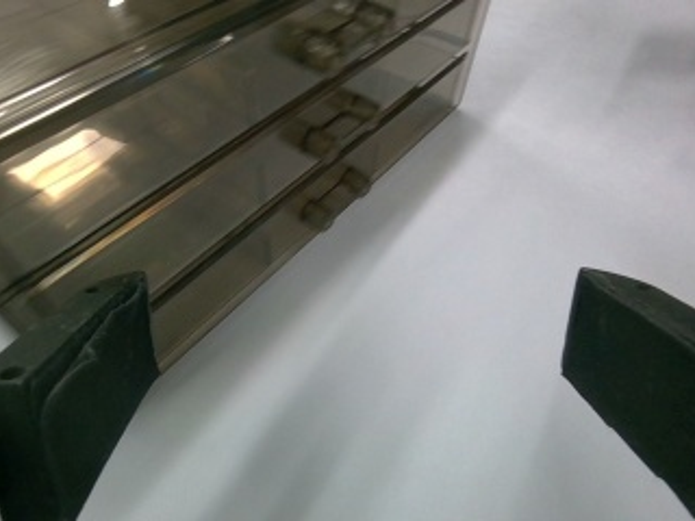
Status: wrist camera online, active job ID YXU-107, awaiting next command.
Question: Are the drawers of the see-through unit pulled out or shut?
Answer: The drawers appear to be shut.

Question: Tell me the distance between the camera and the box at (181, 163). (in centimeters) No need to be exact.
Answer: Maybe 12 cm.

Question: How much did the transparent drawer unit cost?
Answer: The photo doesn't show a price, so I can't tell what it cost.

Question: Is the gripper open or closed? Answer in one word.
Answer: Open

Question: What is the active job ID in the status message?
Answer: YXU-107

